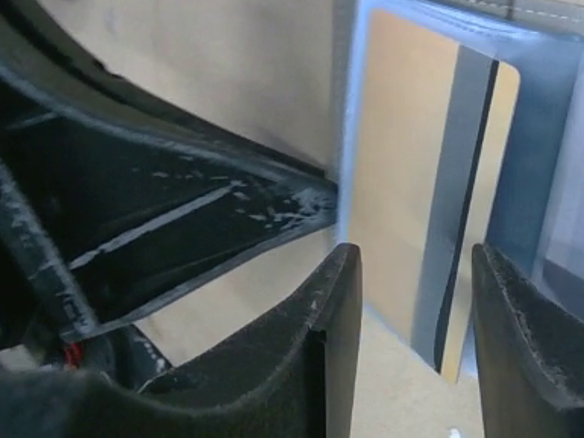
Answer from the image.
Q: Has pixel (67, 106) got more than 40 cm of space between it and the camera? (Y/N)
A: N.
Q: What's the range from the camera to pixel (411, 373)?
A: 21.7 cm.
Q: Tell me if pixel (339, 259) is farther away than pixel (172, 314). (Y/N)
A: N.
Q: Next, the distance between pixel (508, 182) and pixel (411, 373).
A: 9.6 cm.
